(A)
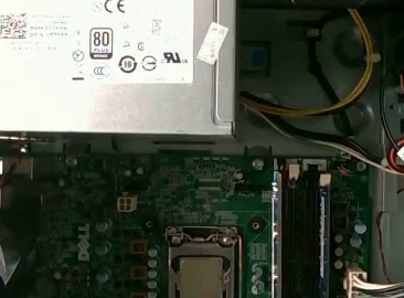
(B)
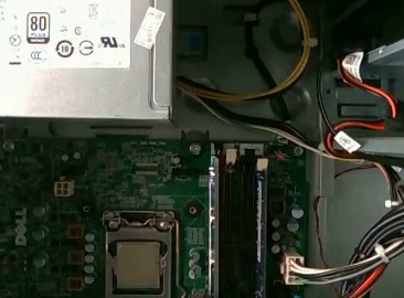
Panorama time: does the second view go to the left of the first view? No
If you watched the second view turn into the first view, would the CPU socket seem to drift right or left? Right
